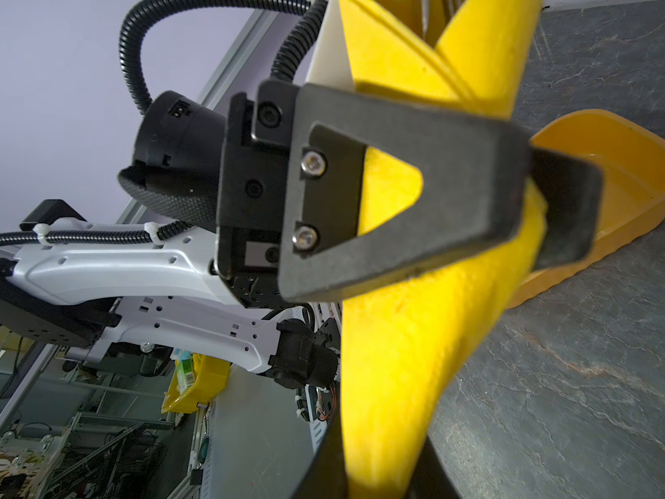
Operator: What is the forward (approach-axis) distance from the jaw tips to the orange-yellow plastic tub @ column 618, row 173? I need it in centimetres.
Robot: 27.3 centimetres
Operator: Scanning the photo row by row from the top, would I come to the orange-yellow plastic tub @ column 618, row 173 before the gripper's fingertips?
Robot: yep
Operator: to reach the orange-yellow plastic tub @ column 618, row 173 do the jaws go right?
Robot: yep
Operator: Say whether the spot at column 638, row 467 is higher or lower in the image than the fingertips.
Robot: lower
